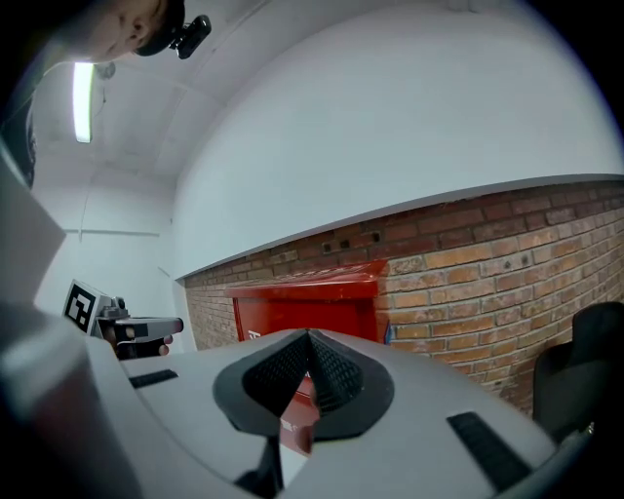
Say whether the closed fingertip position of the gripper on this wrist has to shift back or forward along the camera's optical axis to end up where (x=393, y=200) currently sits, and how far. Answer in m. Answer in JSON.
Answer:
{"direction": "forward", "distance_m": 0.239}

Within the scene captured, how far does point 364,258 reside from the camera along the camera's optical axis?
518 mm

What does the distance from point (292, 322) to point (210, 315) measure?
5.009 ft

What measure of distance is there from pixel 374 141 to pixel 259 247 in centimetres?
58.0

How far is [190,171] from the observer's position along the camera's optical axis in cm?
135.6

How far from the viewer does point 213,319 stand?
1204mm

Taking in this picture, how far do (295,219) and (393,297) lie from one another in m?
0.436

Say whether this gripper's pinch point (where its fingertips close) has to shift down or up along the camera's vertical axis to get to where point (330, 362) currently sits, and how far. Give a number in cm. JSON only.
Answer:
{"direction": "down", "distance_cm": 2.2}

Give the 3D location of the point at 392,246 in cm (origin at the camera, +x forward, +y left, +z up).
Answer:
(46.7, -27.2, 1.4)

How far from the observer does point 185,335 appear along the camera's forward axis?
5.244ft

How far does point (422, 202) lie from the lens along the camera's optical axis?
333 millimetres

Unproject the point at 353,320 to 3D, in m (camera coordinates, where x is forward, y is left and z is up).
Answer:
(0.171, -0.051, -0.088)

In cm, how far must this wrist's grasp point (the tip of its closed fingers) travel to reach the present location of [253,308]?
21.4

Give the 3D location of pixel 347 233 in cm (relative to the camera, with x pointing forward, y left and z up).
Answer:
(55.0, -13.3, 6.4)

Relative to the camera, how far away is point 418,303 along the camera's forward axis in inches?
16.38

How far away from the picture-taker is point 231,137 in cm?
83.0

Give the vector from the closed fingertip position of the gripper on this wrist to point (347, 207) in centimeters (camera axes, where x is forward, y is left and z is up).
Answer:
(30.5, -10.8, 17.8)

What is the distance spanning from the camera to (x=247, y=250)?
2.176 feet

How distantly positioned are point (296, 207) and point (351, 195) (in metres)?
0.196

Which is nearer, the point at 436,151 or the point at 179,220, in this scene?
the point at 436,151

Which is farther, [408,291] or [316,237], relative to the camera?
[316,237]

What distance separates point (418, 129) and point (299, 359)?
1.861ft

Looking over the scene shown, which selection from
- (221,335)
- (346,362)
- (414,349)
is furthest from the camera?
(221,335)

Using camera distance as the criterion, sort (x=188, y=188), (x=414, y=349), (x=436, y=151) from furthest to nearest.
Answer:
1. (x=188, y=188)
2. (x=414, y=349)
3. (x=436, y=151)

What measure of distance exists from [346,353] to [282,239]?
0.509 m

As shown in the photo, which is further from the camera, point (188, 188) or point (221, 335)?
point (188, 188)

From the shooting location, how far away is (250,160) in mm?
674
